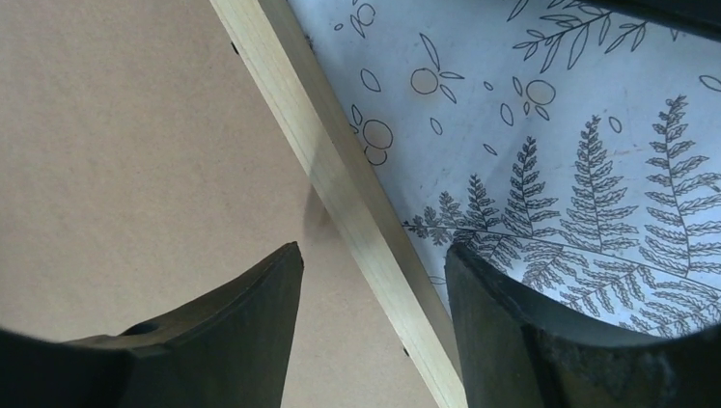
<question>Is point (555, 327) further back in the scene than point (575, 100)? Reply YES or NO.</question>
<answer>NO</answer>
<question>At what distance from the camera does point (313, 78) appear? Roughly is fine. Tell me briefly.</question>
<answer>Close to 13 cm.</answer>
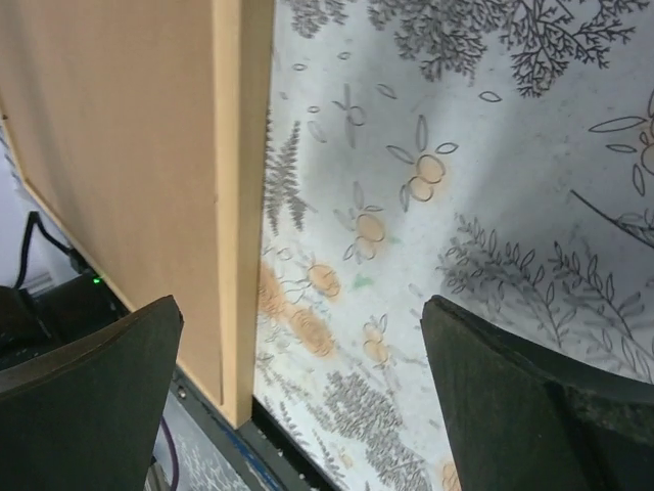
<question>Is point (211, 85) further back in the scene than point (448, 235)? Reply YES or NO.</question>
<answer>YES</answer>
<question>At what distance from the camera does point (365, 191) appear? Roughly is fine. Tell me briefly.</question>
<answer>Close to 16 cm.</answer>
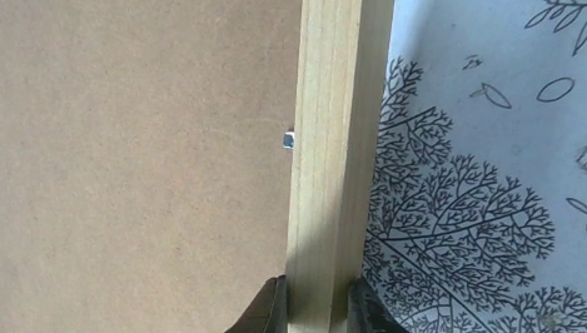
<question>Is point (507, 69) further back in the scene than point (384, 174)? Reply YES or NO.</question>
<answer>NO</answer>
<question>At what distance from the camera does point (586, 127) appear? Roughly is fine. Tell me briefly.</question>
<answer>Close to 11 cm.</answer>
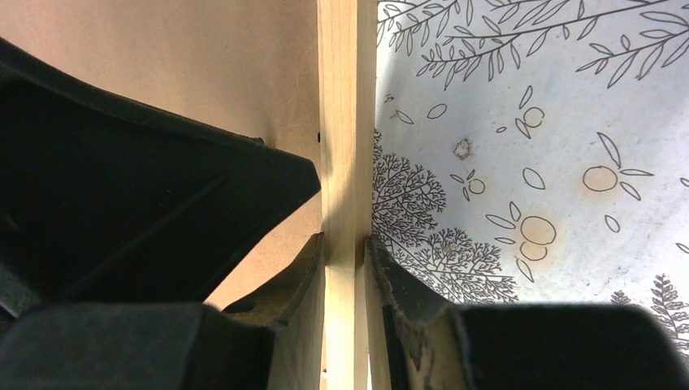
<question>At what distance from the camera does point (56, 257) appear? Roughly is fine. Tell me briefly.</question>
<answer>Close to 7 cm.</answer>
